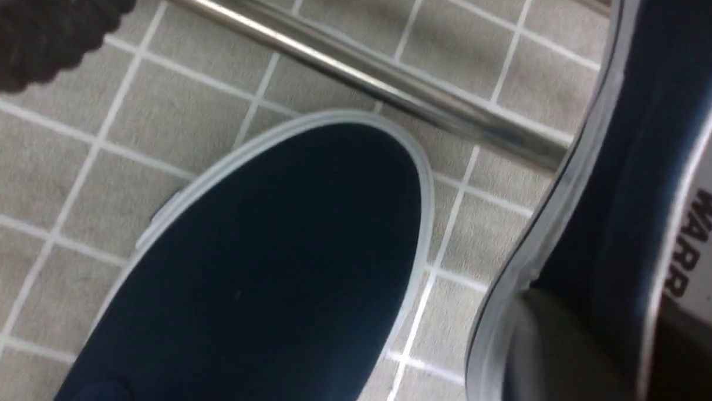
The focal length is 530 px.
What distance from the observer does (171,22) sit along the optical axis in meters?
0.219

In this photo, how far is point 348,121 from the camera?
0.225m

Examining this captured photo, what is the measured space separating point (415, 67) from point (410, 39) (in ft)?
0.043

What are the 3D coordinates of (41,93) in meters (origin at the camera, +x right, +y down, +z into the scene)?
(-0.120, -0.041, 0.208)

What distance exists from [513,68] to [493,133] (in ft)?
0.107

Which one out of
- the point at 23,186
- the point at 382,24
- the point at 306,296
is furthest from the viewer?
the point at 382,24

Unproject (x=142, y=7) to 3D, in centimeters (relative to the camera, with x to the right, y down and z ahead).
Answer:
(-8.5, -7.7, 21.8)

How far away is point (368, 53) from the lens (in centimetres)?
23.0

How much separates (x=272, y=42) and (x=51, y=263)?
0.396ft

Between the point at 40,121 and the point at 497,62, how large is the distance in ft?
0.621

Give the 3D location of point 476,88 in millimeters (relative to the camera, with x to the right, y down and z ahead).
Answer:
(54, -50, 238)

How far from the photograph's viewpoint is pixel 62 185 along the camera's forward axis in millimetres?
205

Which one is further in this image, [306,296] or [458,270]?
[458,270]

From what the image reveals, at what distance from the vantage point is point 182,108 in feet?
0.708

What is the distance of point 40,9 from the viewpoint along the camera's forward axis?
0.398ft

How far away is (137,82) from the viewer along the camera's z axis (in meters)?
0.214

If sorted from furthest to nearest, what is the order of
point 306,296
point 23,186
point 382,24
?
point 382,24 > point 23,186 > point 306,296

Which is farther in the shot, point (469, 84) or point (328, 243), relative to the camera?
point (469, 84)

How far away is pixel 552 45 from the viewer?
24.7 centimetres

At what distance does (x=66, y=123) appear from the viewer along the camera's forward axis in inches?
8.20

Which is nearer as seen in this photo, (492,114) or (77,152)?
(77,152)

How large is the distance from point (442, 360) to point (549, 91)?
13.0 centimetres

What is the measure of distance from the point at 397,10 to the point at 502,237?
0.110m
